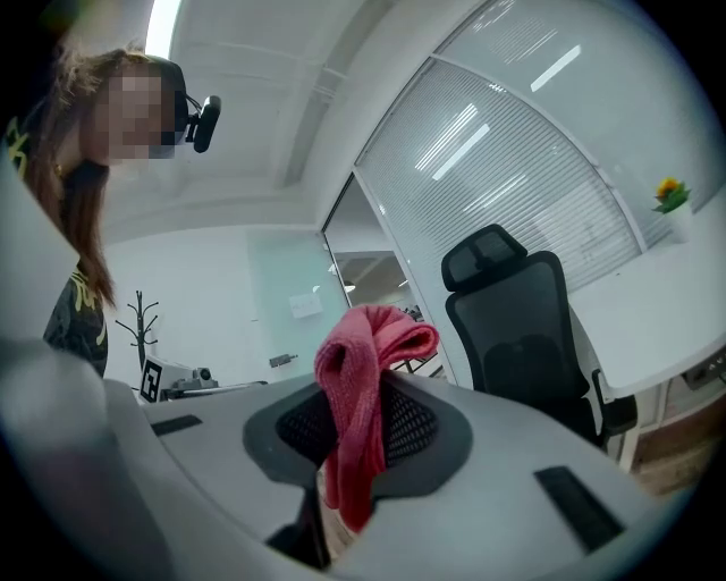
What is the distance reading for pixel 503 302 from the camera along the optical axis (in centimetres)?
58.6

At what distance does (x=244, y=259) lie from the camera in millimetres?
1444

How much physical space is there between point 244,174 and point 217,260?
1436 mm

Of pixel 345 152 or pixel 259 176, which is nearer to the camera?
pixel 345 152

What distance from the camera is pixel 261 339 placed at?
1.249 metres

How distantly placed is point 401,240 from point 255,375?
1491 millimetres

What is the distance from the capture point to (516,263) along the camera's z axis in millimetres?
528

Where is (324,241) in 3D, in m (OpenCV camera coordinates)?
(-0.471, -0.540, 2.016)

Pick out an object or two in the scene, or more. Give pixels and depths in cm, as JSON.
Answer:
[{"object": "cloth", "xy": [360, 392], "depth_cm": 8.5}, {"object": "chair", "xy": [515, 329], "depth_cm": 53.0}]

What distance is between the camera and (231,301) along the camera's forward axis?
4.115ft

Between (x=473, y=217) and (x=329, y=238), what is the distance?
167.7 cm

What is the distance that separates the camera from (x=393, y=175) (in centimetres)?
107.5

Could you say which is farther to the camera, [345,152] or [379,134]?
[345,152]

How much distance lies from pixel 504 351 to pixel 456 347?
0.332 m

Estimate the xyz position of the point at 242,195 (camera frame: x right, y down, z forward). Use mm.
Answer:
(-1571, -1161, 1789)

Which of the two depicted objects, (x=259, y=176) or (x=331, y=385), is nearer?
(x=331, y=385)

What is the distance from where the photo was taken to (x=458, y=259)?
0.657 m

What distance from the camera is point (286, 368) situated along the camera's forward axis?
4.071ft
